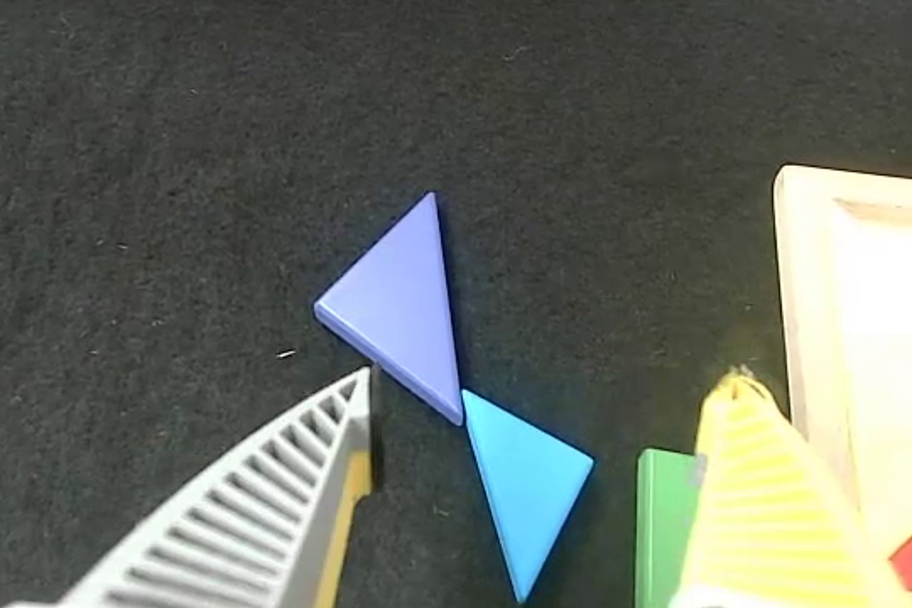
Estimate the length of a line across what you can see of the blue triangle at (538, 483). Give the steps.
True span ≈ 2.4 cm
Endpoints: (487, 498), (591, 468)
Span in pixels = √((591 − 487)² + (498 − 468)²) = 108 px
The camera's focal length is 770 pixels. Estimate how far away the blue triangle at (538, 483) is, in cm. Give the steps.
Depth = focal length × true span ÷ span in pixels = 770 × 2.4 ÷ 108 = 17.1 cm
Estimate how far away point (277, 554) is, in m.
0.092
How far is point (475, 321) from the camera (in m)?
0.201
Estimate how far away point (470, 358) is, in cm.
19.6
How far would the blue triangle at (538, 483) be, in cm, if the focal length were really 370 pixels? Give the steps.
Depth = focal length × true span ÷ span in pixels = 370 × 2.4 ÷ 108 = 8.2 cm
